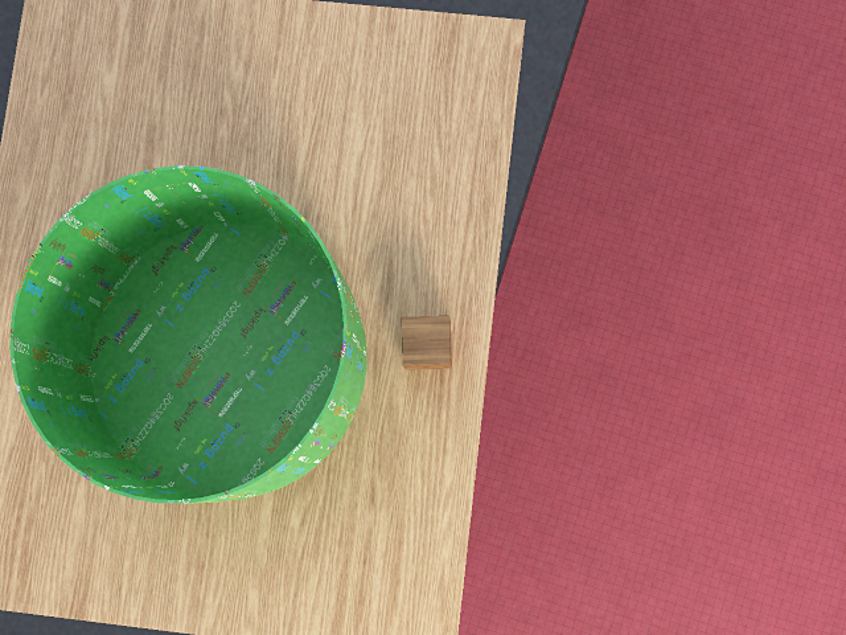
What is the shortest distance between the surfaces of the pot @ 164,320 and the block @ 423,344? 2.9 cm
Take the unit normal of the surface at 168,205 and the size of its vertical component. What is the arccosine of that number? 89 deg
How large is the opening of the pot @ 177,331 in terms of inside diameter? 22.3 cm
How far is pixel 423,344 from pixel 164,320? 21.2 cm
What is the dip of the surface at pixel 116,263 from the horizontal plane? 88 deg
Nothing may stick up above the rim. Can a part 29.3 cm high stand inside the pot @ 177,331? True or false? false
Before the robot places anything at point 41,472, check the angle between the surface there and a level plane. 0 deg
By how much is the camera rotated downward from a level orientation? 81 deg
